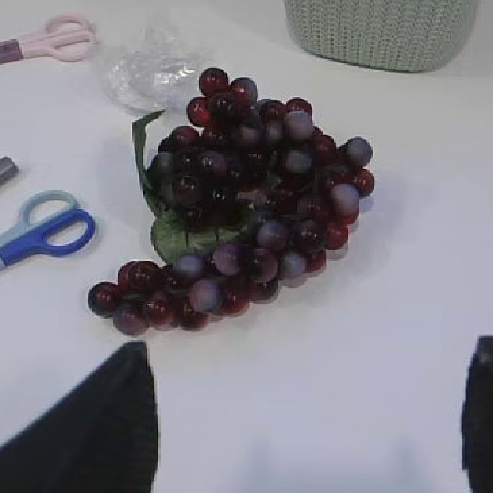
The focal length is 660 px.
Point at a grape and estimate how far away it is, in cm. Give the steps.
Position in the image: (243, 218)
Edges: (144, 194), (348, 247)
Size in pixels = sqrt((348 - 144)^2 + (247 - 194)^2) = 211 px
Actual size: about 12.8 cm
Distance = focal length * actual size / size in pixels = 660 * 12.8 / 211 = 40.0 cm
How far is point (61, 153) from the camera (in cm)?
44.6
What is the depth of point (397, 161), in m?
0.46
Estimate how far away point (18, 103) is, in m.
0.47
